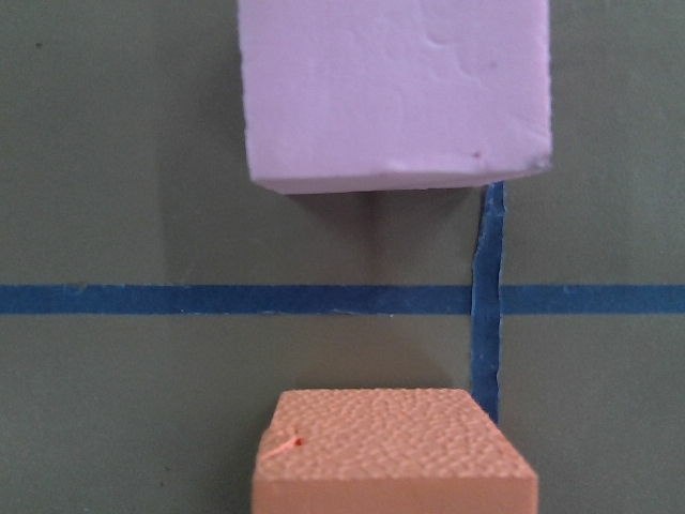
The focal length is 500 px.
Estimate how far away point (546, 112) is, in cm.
10.0
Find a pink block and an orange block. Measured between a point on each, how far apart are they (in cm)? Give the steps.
Pink block: at (371, 93), depth ≈ 10.0 cm
Orange block: at (340, 450), depth ≈ 11.4 cm
Offset across the image ≈ 7.7 cm
Depth offset = 11.4 - 10.0 = 1.4 cm
Total distance = sqrt(offset across the image^2 + depth offset^2) = sqrt(7.7^2 + 1.4^2) = 7.8 cm
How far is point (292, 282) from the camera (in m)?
0.162
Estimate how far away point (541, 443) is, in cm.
16.7
